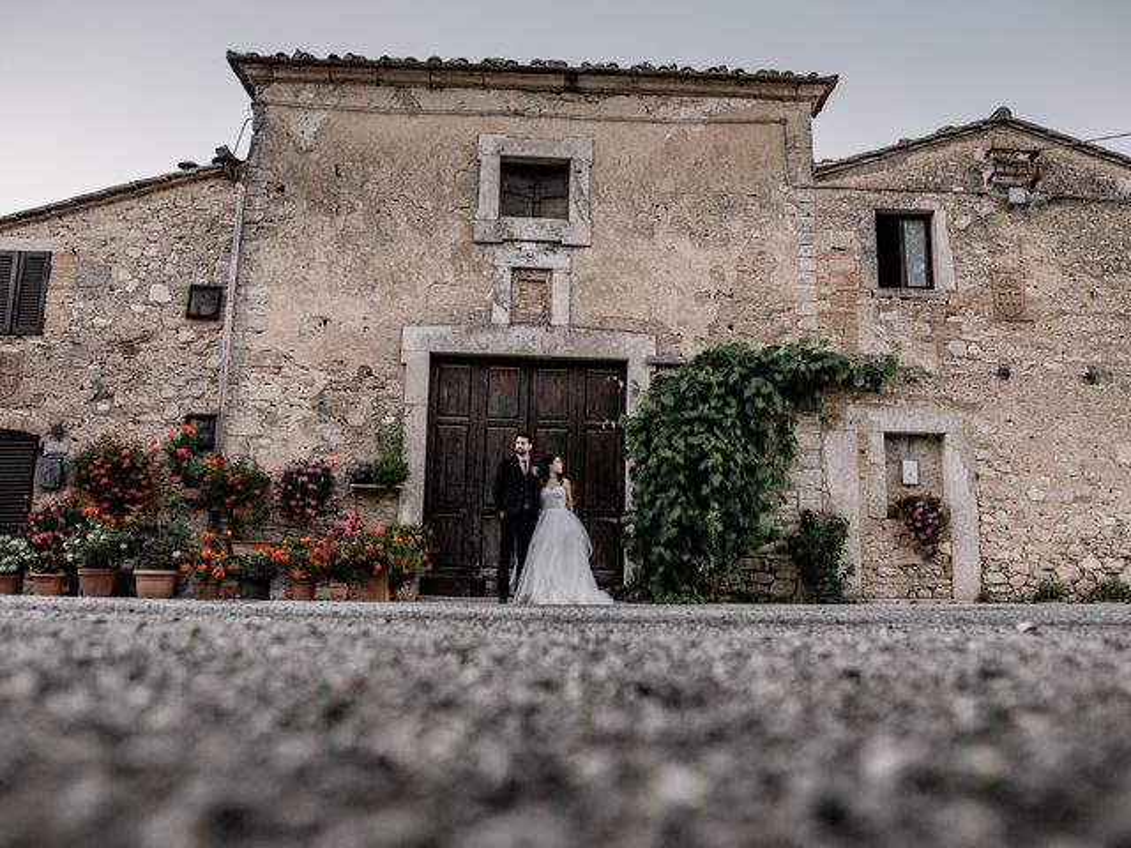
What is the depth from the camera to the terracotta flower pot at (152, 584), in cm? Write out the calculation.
Edge pixels: (134, 583), (175, 583)
True size across the line of sight ≈ 36.2 cm
Apparent size = 175 - 134 = 41 px
Focal length ≈ 920 px
Depth = focal length * true size / apparent size = 920 * 36.2 / 41 = 812.3 cm
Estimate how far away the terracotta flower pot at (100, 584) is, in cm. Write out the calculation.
Edge pixels: (77, 582), (117, 582)
True size across the line of sight ≈ 34.4 cm
Apparent size = 117 - 77 = 40 px
Depth = focal length * true size / apparent size = 920 * 34.4 / 40 = 791.2 cm
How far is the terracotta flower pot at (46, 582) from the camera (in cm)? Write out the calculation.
Edge pixels: (30, 581), (66, 580)
True size across the line of sight ≈ 31.8 cm
Apparent size = sqrt((66 - 30)^2 + (581 - 580)^2) = 36 px
Depth = focal length * true size / apparent size = 920 * 31.8 / 36 = 812.7 cm
